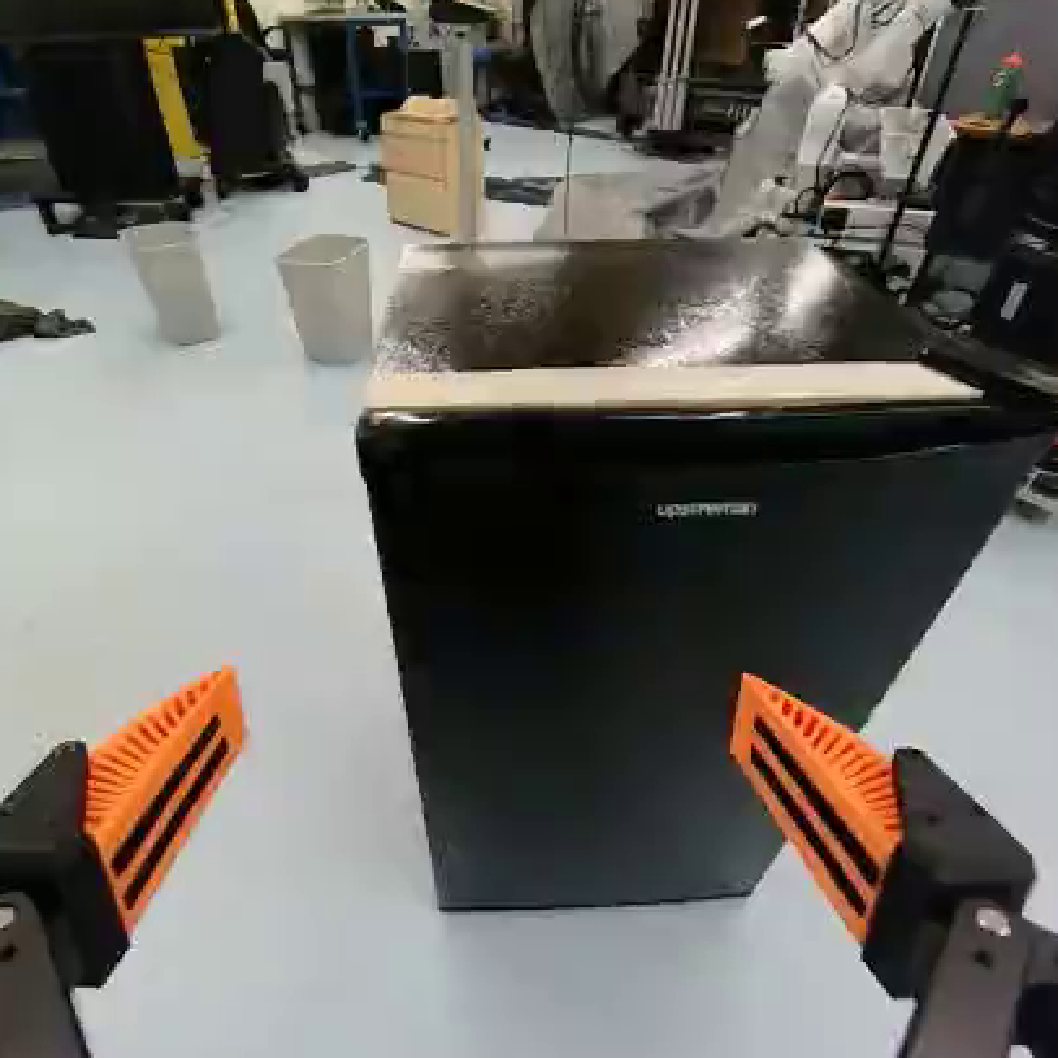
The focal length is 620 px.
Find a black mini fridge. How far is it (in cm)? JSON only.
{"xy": [664, 471], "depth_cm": 41.6}
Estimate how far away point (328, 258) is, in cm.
222.5
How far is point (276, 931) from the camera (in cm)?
87.7
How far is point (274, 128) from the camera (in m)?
4.358
